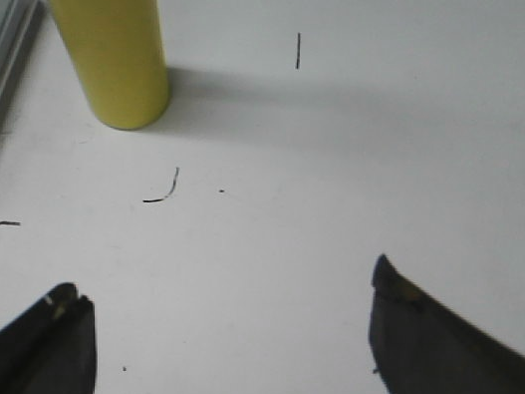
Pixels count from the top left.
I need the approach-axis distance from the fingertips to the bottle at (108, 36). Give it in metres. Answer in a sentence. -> Depth-wise, along the approach, the bottle at (108, 36) lies in front of the fingers by 0.194 m.
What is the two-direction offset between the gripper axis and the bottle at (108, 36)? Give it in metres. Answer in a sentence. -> To line the gripper up with the bottle at (108, 36) in its own frame, it should move 0.068 m to the left and 0.049 m up.
